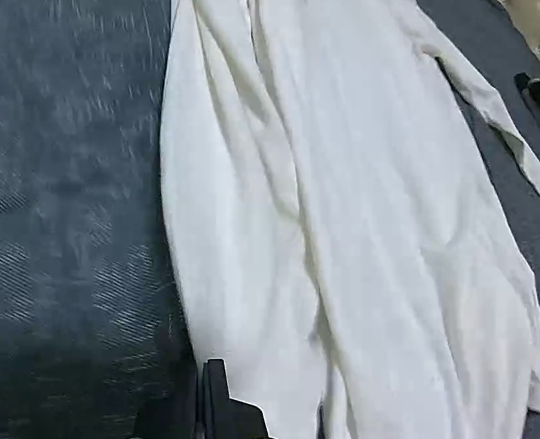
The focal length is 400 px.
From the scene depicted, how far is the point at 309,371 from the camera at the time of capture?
0.572ft

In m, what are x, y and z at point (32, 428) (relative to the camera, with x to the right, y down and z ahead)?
(-0.082, 0.073, 0.109)

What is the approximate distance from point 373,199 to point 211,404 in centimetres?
18.1

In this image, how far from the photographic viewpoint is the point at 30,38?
0.570ft

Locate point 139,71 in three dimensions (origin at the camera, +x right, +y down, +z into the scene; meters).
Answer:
(-0.068, -0.083, 0.202)

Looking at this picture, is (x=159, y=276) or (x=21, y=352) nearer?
(x=21, y=352)

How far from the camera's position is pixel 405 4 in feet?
1.456

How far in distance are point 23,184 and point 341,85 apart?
8.79 inches

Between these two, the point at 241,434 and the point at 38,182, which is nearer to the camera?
the point at 241,434

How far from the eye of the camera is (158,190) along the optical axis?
0.583 ft

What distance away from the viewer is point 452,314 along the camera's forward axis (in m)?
0.241

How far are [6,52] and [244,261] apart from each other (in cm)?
16.3

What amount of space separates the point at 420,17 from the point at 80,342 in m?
0.522

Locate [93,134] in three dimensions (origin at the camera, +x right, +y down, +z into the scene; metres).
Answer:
(-0.081, -0.041, 0.173)

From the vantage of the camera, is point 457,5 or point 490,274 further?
point 457,5

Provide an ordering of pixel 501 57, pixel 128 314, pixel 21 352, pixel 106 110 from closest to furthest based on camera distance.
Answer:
1. pixel 21 352
2. pixel 128 314
3. pixel 106 110
4. pixel 501 57

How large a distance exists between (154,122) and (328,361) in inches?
5.73

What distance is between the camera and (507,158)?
457 millimetres

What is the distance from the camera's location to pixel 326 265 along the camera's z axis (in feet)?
0.648

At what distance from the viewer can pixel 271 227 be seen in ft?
0.629

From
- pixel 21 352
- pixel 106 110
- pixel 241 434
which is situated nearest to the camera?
pixel 241 434

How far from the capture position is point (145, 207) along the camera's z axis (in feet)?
0.559

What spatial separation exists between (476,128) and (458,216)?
0.208 meters
